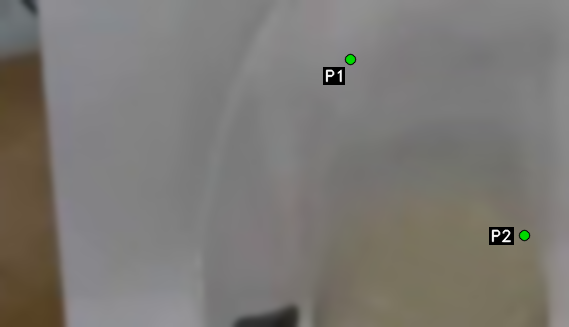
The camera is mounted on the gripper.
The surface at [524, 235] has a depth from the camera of 22.8 cm.
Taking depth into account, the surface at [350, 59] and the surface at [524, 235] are 8.6 cm apart.
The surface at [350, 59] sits 22.1 cm from the camera.
